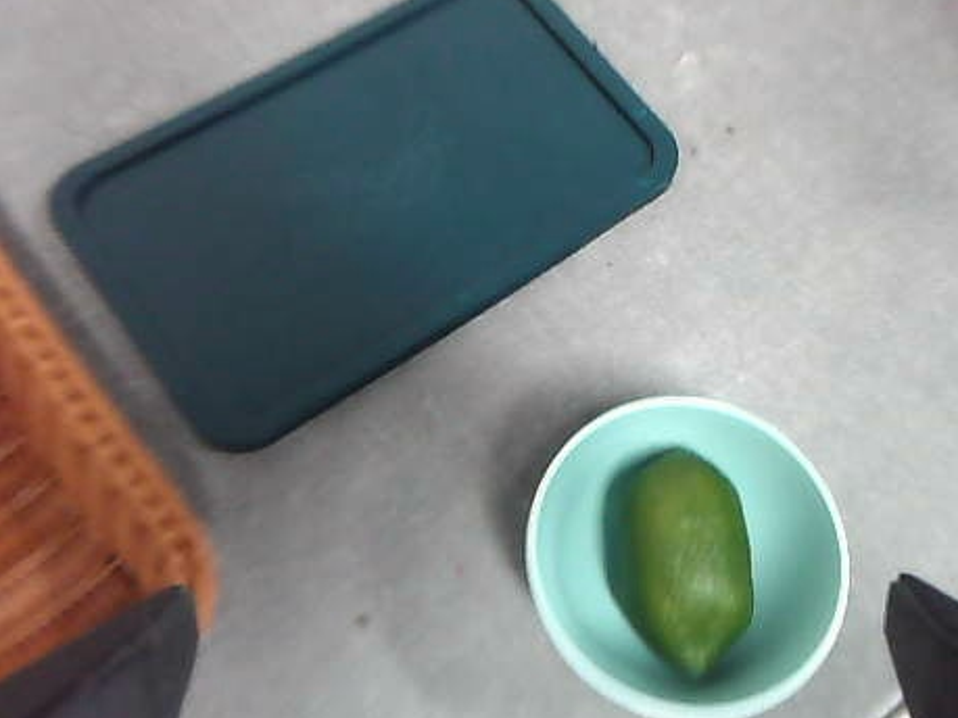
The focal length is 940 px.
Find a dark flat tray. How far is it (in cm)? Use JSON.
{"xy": [366, 190], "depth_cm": 45.2}
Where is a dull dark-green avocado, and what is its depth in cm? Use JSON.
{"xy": [681, 558], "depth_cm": 36.1}
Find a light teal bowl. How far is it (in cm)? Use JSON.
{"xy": [570, 597], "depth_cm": 37.7}
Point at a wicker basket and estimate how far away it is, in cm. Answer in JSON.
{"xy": [53, 443], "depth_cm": 36.1}
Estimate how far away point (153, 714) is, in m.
0.111
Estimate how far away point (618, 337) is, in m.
0.439
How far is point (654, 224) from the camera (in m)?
0.463
